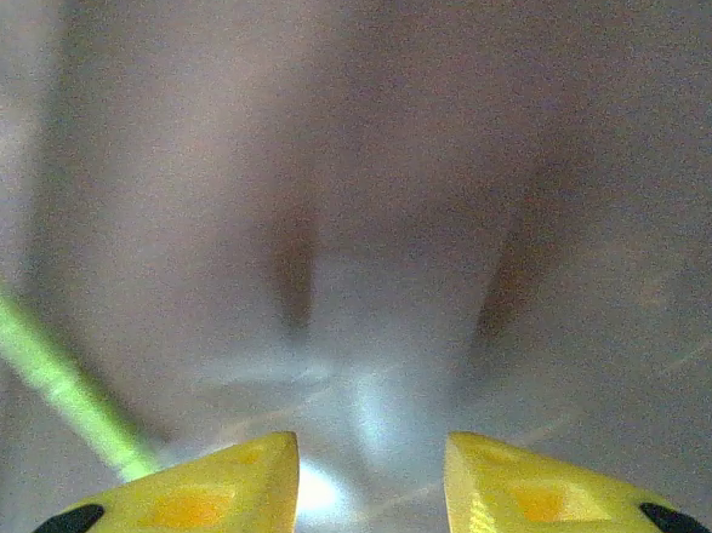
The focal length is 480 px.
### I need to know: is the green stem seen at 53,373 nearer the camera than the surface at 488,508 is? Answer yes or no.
No.

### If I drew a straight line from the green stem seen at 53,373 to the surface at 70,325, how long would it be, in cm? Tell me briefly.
roughly 2.1 centimetres

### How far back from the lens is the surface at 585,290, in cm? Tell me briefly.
8.2 centimetres.

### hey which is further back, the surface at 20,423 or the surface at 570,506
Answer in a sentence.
The surface at 20,423 is the more distant one.

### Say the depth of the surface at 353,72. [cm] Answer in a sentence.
Its depth is about 7.4 centimetres.

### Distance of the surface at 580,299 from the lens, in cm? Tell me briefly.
Around 8.3 centimetres.

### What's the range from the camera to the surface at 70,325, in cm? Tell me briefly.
About 11.6 centimetres.

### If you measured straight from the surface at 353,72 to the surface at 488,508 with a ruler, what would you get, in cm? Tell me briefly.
Around 6.6 centimetres.

